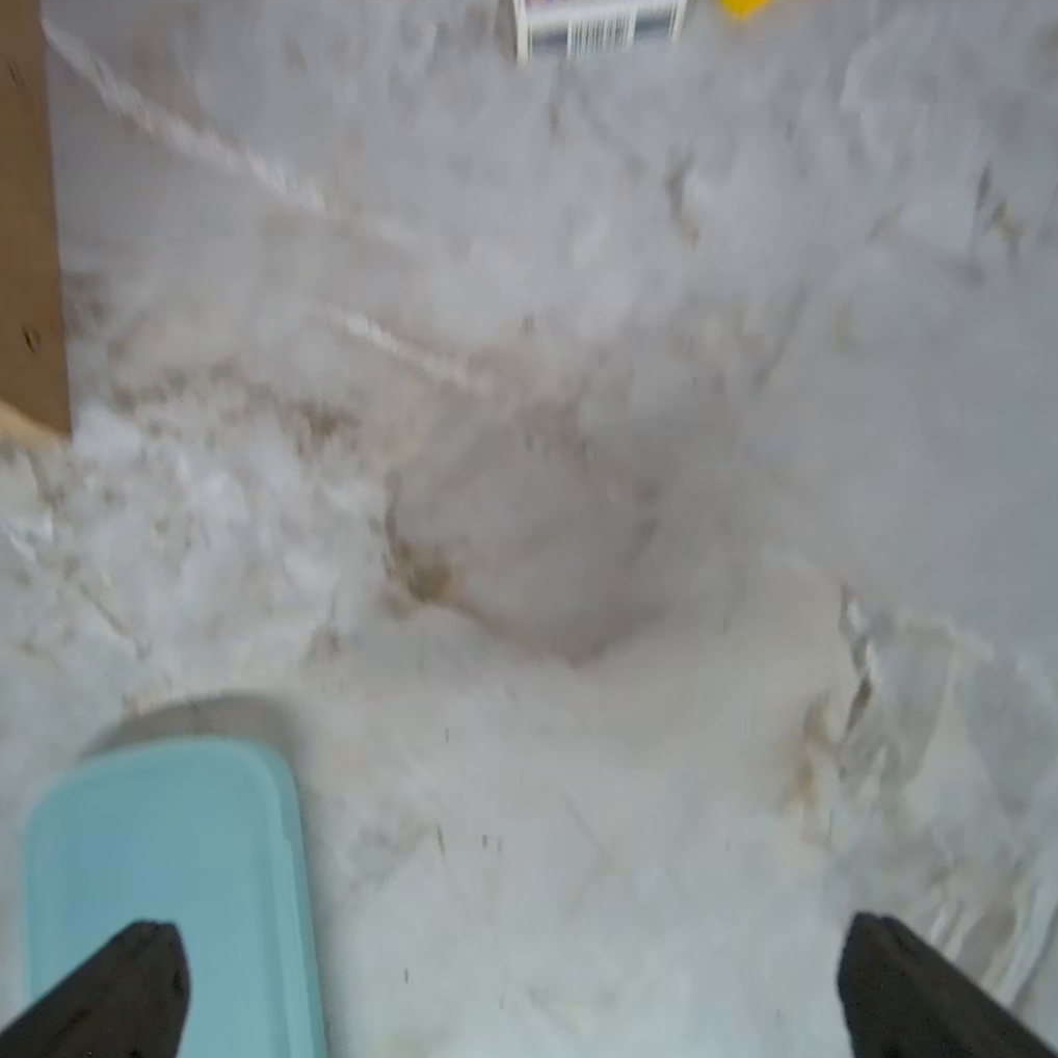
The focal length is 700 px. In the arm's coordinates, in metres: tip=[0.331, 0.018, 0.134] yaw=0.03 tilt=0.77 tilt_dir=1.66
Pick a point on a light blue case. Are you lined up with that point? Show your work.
Light blue case: pixel (168, 830)
Where the gripper would land if it went straight down: (542, 870)
Gap right in the picture ≈ -0.108 m
Gap up in the picture ≈ 0.009 m
Picture right, in the arm's axes = (cos(yaw), sin(yaw)) = (cos(0.03), sin(0.03)) = (1.000, 0.030)
Picture up, in the arm's axes = (-sin(yaw), cos(yaw)) = (-0.030, 1.000)
Move = gap right × picture right + gap up × picture up = -0.108 × (1.000, 0.030) + 0.009 × (-0.030, 1.000) = (-0.108, 0.006) m
New position = tip + move = (0.331, 0.018) + (-0.108, 0.006) = (0.223, 0.024) m
Distance to move = √((-0.108)² + 0.006²) = 0.108 m
Lined up (within 0.02 m)? 0.108 ≥ 0.02, so no
